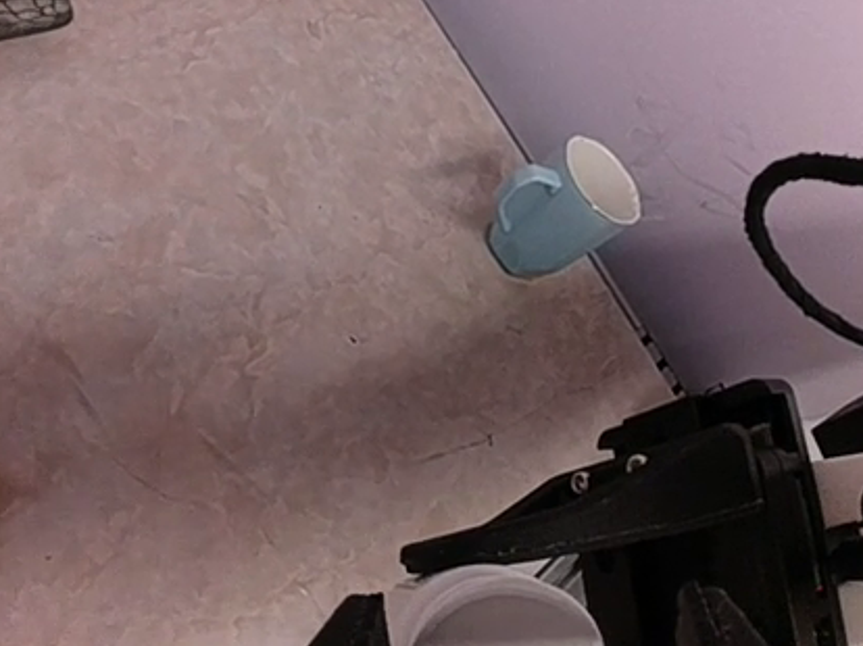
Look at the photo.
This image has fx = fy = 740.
Query: What's the end-to-end length of the pale blue mug @ [561, 207] (cm)? Round it. Reply in plain English.
Result: Estimated 13cm.
Query: please estimate depth for the pale blue mug @ [561, 207]
I need it in cm. Round it. Reply in plain English.
Result: I'd say 55cm.
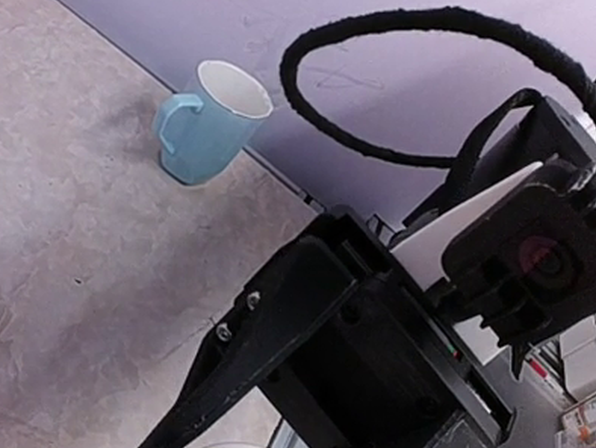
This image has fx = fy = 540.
Query: What's the end-to-end length of the blue mug @ [206, 123] (cm)? Round it. Reply in plain English.
Result: Estimated 13cm.
Query: please estimate depth for the blue mug @ [206, 123]
I need it in cm. Round it. Reply in plain English.
Result: I'd say 48cm.
